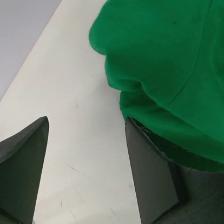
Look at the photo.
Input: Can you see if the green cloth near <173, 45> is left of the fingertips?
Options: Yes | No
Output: No
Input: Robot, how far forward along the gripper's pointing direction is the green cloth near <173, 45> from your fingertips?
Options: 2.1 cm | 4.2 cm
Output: 4.2 cm
